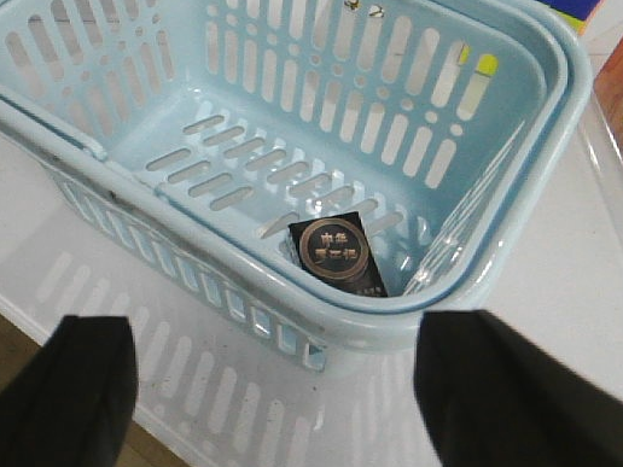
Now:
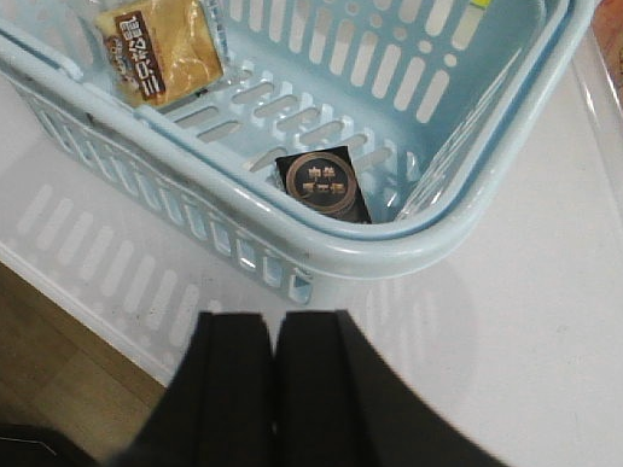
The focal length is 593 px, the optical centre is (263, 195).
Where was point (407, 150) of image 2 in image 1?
[417, 215]
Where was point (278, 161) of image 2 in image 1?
[291, 226]
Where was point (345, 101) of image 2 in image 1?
[356, 167]
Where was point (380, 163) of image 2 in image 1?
[392, 227]
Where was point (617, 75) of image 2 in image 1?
[622, 139]
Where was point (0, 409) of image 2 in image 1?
out of view
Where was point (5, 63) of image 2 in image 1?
[33, 144]
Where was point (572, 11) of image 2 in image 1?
[572, 86]
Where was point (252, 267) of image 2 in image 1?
[267, 333]
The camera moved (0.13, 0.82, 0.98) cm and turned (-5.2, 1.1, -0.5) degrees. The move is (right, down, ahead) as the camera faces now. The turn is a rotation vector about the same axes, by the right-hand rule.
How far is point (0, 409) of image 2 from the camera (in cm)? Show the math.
Match in image 1: out of view, so can't triangulate
Depth by eye ≈ 108.1 cm
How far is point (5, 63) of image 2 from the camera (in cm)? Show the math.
Match in image 1: (33, 144)
Lens distortion: small
Without the rotation = (33, 144) rotated by (5.2, -1.1, 0.5) degrees = (18, 86)
Disparity in y = 86 − 63 = 23 px
Pixels from centre = 86 − 195 = -109 px
Depth = (focal length × move down − pixels from centre × move ahead) ÷ disparity = (593 × 0.82 − (-109) × 0.98) ÷ 23 = (486.26 − (-106.82)) ÷ 23 = 593.08 ÷ 23 = 25.8 cm
